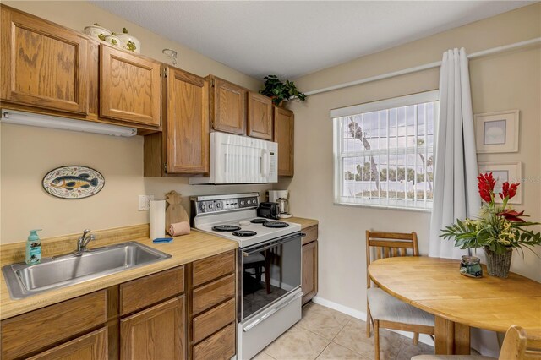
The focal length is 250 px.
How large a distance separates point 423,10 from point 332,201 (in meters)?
1.75

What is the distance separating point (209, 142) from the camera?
2076 mm

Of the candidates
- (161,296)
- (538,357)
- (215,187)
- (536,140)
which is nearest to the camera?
(538,357)

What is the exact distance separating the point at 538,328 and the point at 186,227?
2.10 m

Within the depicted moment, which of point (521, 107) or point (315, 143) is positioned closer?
point (521, 107)

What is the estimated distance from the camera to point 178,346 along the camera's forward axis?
58.4 inches

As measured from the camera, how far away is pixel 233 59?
2498mm

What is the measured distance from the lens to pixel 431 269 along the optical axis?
5.57 feet

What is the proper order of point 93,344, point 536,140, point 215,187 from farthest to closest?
point 215,187
point 536,140
point 93,344

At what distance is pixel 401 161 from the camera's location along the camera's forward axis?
7.48 ft

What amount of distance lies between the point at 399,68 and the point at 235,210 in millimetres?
2075

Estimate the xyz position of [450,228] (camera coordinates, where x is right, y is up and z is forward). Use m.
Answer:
(1.23, -0.33, 1.67)

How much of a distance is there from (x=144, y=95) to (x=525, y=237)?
2.61 meters

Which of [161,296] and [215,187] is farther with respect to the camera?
[215,187]

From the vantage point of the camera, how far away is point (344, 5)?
1.70 metres

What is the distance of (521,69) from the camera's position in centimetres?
173

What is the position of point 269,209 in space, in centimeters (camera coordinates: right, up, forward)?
(-1, -33, 275)

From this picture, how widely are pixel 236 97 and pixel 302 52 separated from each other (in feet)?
2.55

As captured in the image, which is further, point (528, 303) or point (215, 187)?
point (215, 187)

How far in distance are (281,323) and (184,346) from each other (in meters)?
0.95

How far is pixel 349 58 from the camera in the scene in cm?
249

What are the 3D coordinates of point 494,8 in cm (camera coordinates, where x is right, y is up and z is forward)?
(159, 122, 173)

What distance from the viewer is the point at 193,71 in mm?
2316
